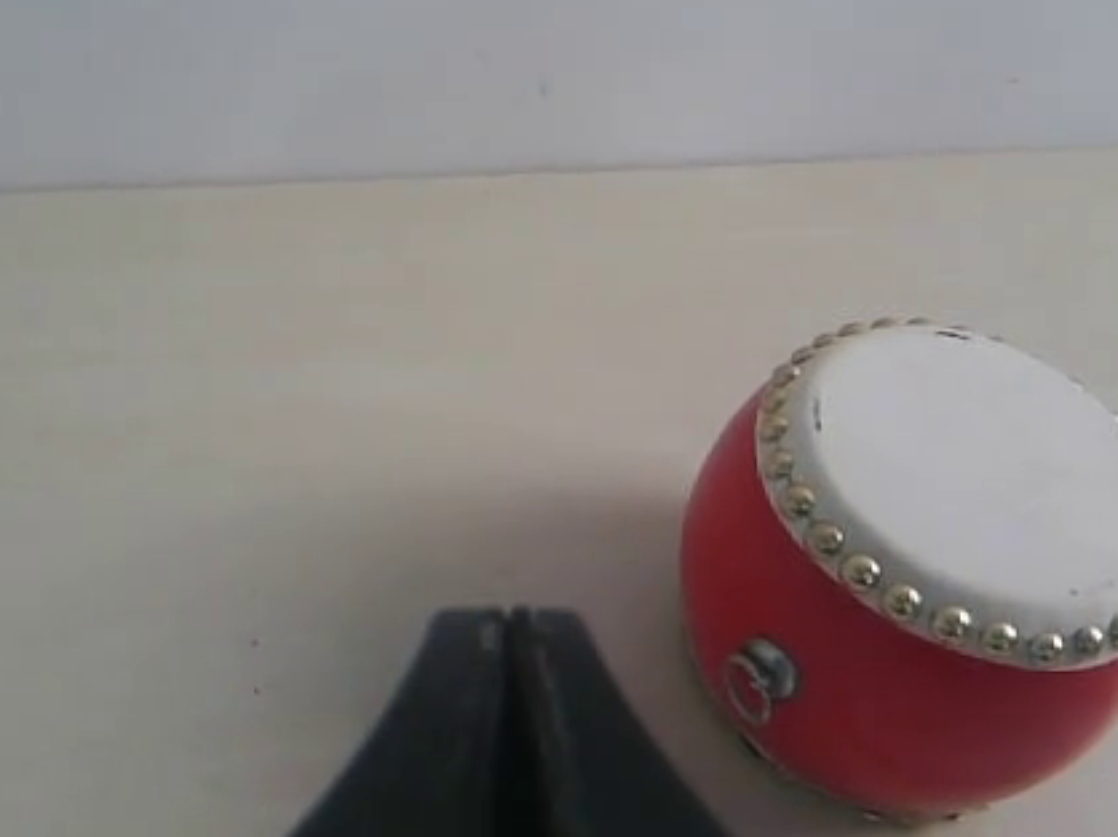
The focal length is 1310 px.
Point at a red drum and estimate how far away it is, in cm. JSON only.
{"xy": [934, 554], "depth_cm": 35.8}
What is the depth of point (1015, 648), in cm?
35.0
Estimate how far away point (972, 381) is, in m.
0.414
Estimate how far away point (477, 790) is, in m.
0.085
